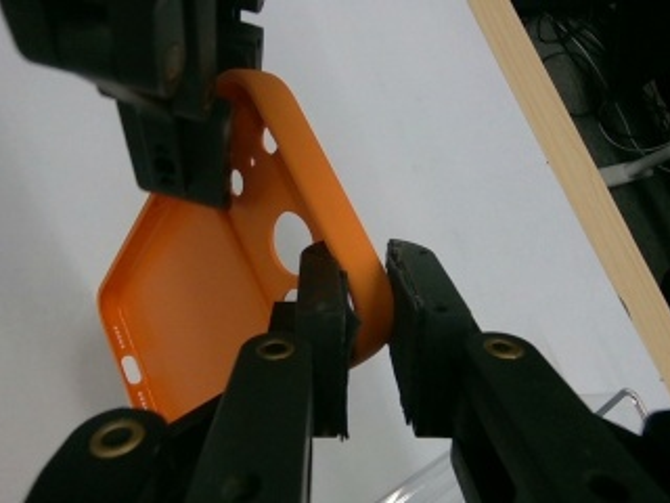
[request] Determine whether the phone case at (197, 304) is positioned at a distance of less than 20 cm from the camera.
[reply] yes
[request] Estimate the extra distance from the camera to pixel (524, 269) compared with pixel (283, 344). In cm, please.
[reply] Roughly 28.1 cm farther from the camera.
[request] Guess how far pixel (645, 302) is from the lens. In cm, please.
[reply] Looks like 43.3 cm.
[request] How far are pixel (645, 302) and the phone case at (197, 304) from each other? In cm, please.
[reply] Around 44.0 cm, point to point.
[request] How far back from the lens is pixel (28, 107)? In cm, please.
[reply] About 23.5 cm from the camera.
[request] What distance is there between pixel (283, 344) and pixel (114, 128)? In cm, please.
[reply] Roughly 23.2 cm in a straight line.
[request] Which of these is closer to the viewer: pixel (114, 128) or pixel (520, 273)?
[reply] Pixel (114, 128) is the nearer one.
[request] Estimate the camera's range to pixel (409, 455). In cm, please.
[reply] The depth is 26.6 cm.
